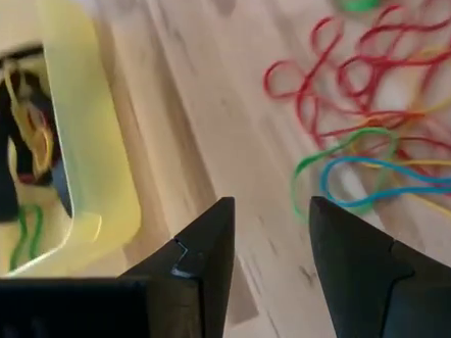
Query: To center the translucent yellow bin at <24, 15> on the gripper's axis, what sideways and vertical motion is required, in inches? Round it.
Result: 9 inches left and 3 inches up
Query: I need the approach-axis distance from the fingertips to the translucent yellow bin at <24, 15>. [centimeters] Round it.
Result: about 24 centimeters
